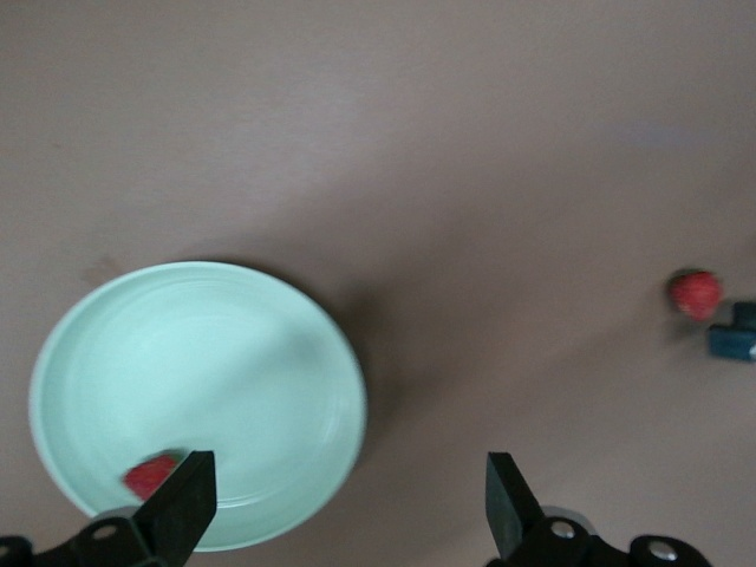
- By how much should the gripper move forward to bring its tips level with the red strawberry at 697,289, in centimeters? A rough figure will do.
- Roughly 16 centimeters.
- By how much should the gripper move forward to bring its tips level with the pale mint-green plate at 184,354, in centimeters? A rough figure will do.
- Roughly 13 centimeters.
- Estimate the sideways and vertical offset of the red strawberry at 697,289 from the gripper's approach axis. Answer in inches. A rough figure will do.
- Move 9 inches to the right and 2 inches up.
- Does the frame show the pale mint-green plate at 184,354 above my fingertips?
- Yes.
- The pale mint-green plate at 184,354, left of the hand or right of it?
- Hmm, left.
